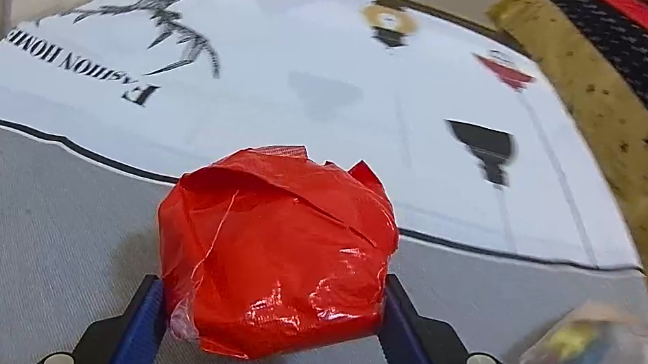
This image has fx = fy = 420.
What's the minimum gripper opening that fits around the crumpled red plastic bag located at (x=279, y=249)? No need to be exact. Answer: Looks like 7 centimetres.
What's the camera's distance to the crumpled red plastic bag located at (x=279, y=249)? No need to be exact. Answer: I'd say 11 centimetres.
